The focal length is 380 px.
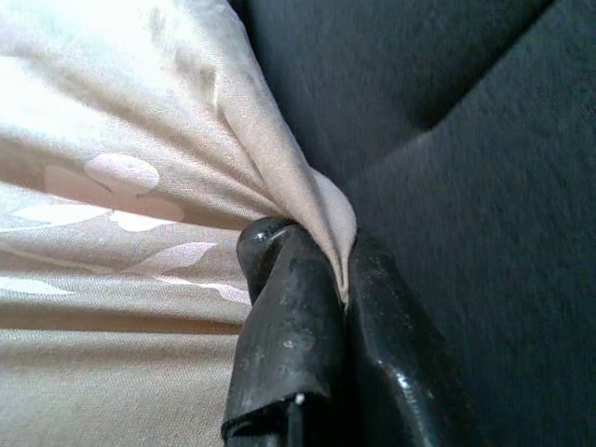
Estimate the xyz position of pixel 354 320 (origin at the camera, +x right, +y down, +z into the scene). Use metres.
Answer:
(0.009, 0.016, 0.061)

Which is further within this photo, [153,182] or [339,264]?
[153,182]

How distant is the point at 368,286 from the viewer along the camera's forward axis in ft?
0.209

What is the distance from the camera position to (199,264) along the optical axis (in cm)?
11.0

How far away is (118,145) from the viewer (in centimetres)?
11.6

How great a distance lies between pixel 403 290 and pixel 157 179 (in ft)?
0.266

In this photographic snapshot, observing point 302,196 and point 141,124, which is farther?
point 141,124

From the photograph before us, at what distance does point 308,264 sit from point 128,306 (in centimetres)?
6.3

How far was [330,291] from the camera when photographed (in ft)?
0.212

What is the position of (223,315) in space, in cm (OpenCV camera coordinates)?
(-2.0, 2.6, 10.3)

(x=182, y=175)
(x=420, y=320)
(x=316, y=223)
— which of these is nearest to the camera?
(x=420, y=320)

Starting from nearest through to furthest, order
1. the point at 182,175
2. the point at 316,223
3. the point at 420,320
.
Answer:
the point at 420,320
the point at 316,223
the point at 182,175

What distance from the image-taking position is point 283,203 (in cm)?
9.2

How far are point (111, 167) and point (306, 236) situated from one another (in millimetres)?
71

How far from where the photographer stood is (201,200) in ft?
0.363

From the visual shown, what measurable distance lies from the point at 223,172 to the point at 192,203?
1.3cm

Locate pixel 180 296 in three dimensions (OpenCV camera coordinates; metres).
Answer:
(-0.034, 0.022, 0.107)

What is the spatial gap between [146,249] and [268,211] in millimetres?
40

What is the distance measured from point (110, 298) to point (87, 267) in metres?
0.013

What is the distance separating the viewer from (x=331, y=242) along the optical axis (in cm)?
7.7

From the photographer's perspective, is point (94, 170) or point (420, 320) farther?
point (94, 170)

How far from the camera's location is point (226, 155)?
0.350 ft

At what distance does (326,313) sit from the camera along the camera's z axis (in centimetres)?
6.1
